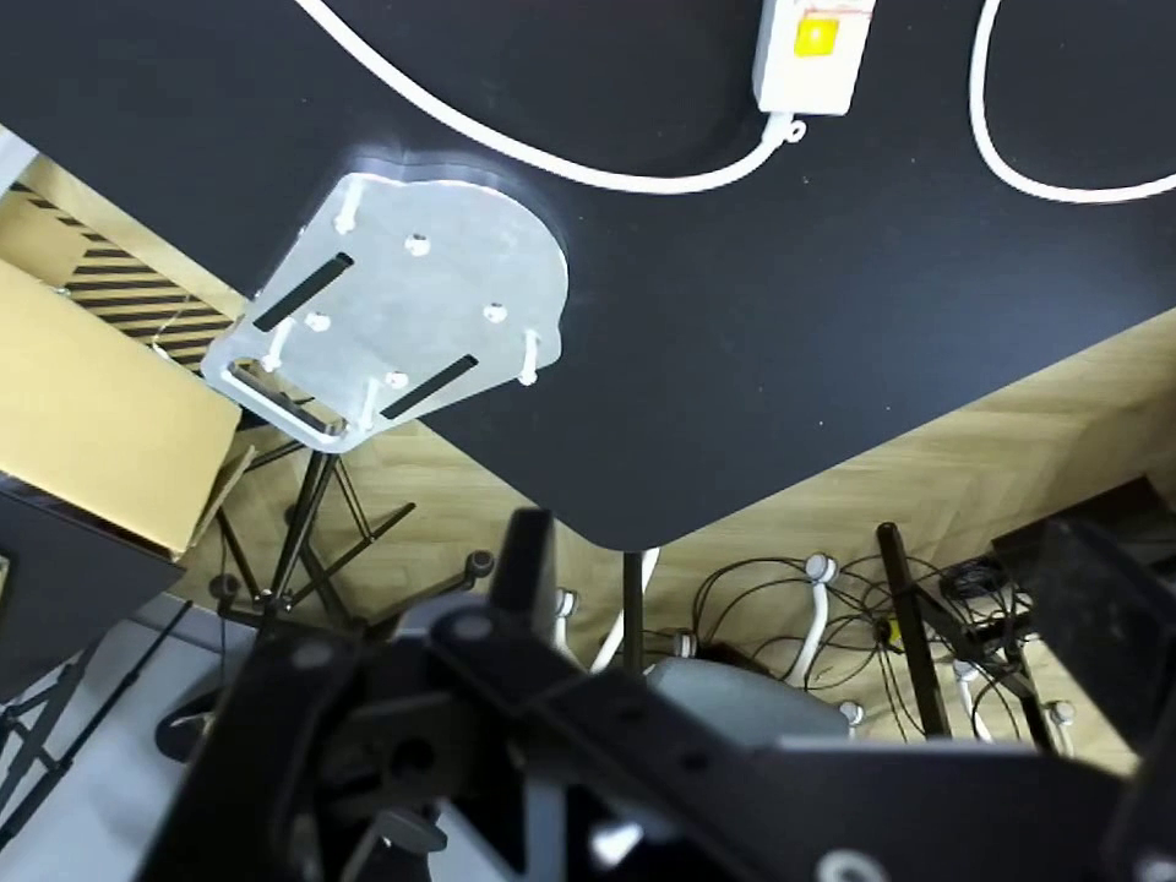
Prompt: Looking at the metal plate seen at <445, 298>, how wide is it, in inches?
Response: I'd put it at 6.5 inches.

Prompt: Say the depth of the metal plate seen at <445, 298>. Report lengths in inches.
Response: I'd estimate 23.7 inches.

